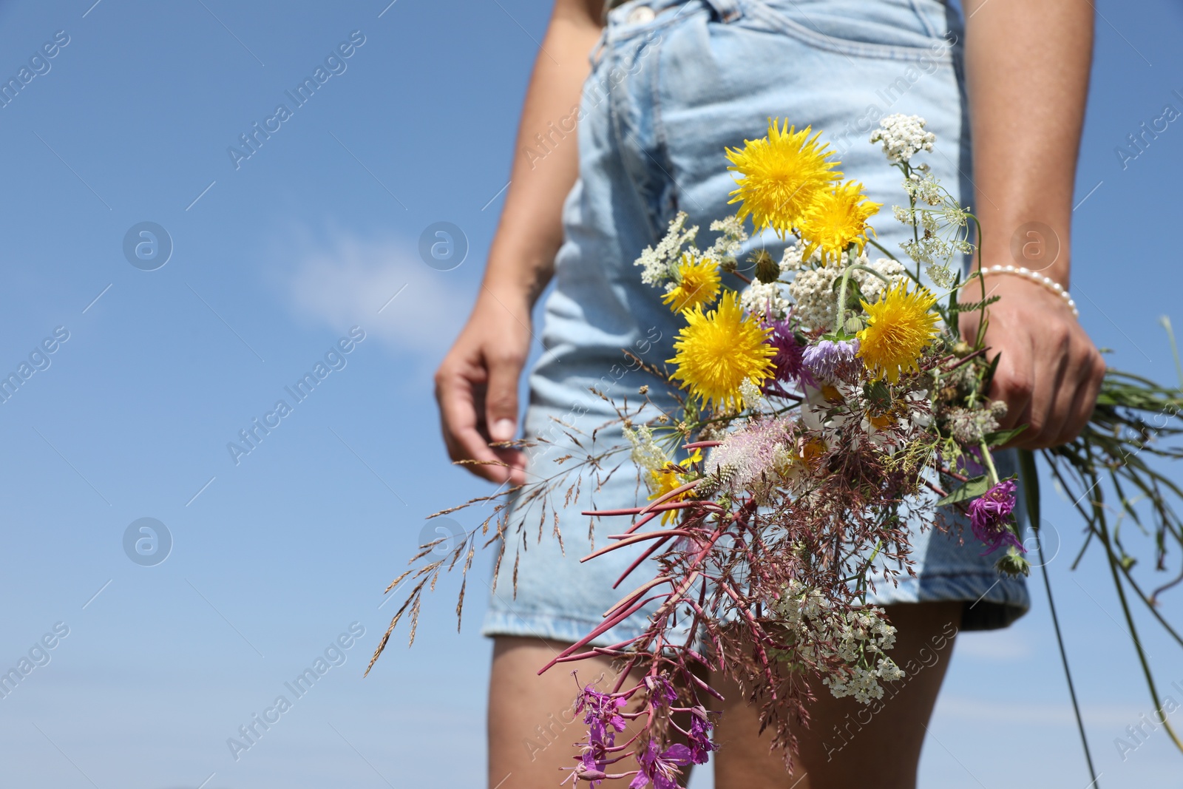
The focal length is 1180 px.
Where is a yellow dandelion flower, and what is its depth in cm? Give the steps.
Pixel: (721, 353)
Opposite edges: (709, 402), (736, 293)
Size in the image = √((736 - 709)² + (402 - 293)²) = 112 px
True size ≈ 5.4 cm
Distance = focal length · true size / size in the image = 1180 · 5.4 / 112 = 56.9 cm
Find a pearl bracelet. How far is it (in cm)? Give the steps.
Pixel: (1038, 280)
Opposite edges: (982, 268), (1079, 311)
Size in the image = √((1079 - 982)² + (311 - 268)²) = 106 px
True size ≈ 5.8 cm
Distance = focal length · true size / size in the image = 1180 · 5.8 / 106 = 64.6 cm
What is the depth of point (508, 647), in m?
0.859
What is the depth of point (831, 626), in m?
0.522
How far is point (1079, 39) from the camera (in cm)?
69.9
